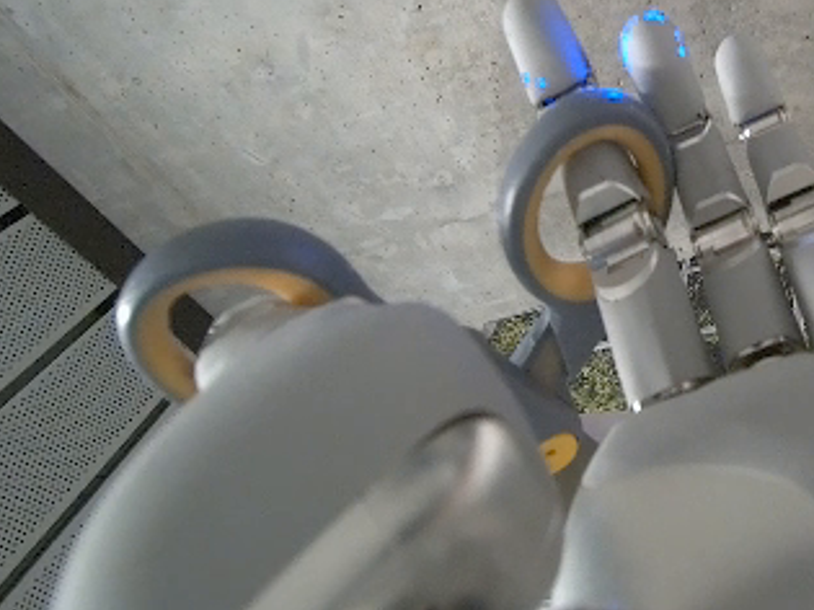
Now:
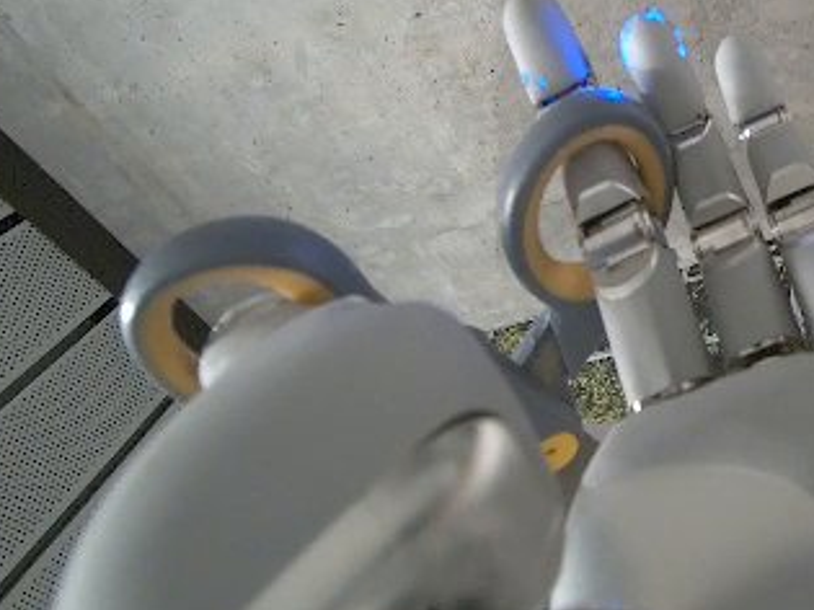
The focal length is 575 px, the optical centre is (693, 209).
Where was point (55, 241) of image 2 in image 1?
[60, 234]
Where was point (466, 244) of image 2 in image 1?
[468, 236]
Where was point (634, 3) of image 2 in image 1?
out of view
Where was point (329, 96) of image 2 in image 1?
[331, 89]
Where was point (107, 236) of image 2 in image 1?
[111, 229]
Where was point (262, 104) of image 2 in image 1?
[264, 97]
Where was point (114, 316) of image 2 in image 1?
[113, 316]
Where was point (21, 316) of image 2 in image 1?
[28, 309]
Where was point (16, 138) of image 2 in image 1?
[20, 131]
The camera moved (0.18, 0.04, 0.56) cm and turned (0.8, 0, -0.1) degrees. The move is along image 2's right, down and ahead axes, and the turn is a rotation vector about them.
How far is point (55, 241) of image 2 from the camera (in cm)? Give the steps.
Same point in image 1: (60, 234)
Lens distortion: small
Corrected for the turn = (60, 234) rotated by (-0.8, 0, 0.1) degrees = (60, 241)
Disparity in x = 60 - 55 = 5 px, too small to triangulate
Estimated depth ≈ 106.8 cm
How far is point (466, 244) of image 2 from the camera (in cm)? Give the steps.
Same point in image 1: (468, 236)
Lens distortion: small
Corrected for the turn = (468, 236) rotated by (-0.8, 0, 0.1) degrees = (468, 244)
Disparity in x = 468 - 466 = 2 px, too small to triangulate
Estimated depth ≈ 115.2 cm
